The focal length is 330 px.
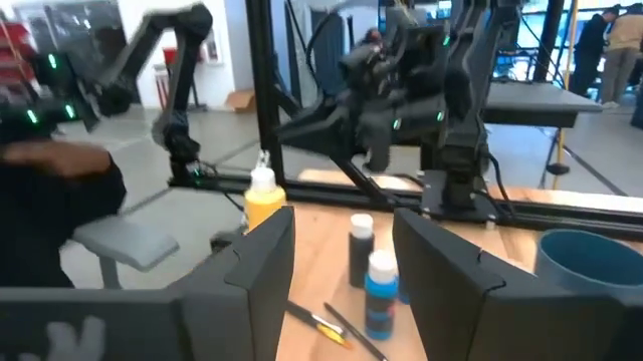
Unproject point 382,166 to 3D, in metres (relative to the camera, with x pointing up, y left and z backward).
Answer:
(0.015, -0.063, -0.322)

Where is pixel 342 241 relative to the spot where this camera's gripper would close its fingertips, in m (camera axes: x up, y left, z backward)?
(-0.080, -0.028, -0.436)

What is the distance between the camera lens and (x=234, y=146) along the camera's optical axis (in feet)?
12.290

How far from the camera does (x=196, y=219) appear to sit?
232.1 centimetres

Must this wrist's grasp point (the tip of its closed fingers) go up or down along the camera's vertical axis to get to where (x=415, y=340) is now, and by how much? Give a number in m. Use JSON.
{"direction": "down", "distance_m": 0.157}

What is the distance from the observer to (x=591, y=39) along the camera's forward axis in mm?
3837

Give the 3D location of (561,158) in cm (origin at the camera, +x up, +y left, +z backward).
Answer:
(7.9, -81.3, -108.2)

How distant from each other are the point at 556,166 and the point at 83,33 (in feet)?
15.832

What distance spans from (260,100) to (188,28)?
24.5cm

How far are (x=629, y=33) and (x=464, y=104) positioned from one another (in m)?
4.937

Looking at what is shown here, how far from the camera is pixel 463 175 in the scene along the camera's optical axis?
1.865 feet

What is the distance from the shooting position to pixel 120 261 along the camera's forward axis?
635 mm

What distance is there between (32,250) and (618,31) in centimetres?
537.7

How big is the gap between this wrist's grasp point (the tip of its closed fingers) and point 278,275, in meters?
0.036

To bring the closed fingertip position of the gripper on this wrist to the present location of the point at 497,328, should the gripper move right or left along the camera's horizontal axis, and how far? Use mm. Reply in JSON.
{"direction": "right", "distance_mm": 20}

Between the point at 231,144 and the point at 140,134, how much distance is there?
148.2 cm

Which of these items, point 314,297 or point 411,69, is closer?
point 411,69

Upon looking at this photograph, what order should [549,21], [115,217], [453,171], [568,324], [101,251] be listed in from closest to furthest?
[568,324]
[453,171]
[101,251]
[115,217]
[549,21]

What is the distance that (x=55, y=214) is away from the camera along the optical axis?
647 mm

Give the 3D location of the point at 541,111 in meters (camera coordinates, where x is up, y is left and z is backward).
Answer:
(0.184, -0.580, -0.841)

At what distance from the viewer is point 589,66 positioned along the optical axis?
3.935m

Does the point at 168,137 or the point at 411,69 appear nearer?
the point at 411,69

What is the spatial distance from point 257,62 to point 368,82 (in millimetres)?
308

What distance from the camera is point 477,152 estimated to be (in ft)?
1.734

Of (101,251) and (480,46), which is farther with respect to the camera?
(101,251)

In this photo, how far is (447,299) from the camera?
72mm

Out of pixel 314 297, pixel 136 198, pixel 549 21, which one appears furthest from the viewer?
pixel 136 198
